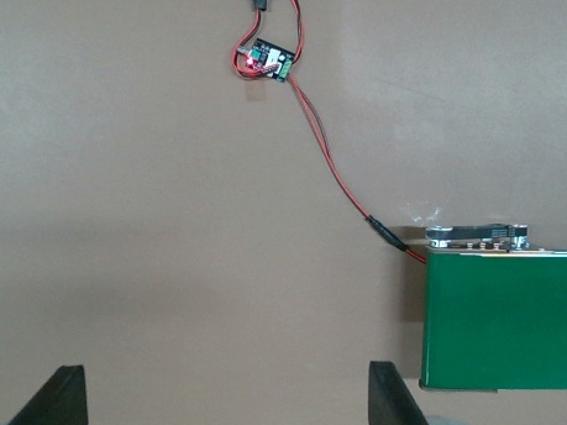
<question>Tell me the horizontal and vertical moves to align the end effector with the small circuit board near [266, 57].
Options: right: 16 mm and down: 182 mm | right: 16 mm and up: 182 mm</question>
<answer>right: 16 mm and up: 182 mm</answer>
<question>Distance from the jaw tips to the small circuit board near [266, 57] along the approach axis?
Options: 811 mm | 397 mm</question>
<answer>397 mm</answer>
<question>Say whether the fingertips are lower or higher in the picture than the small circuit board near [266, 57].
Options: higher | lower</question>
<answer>lower</answer>
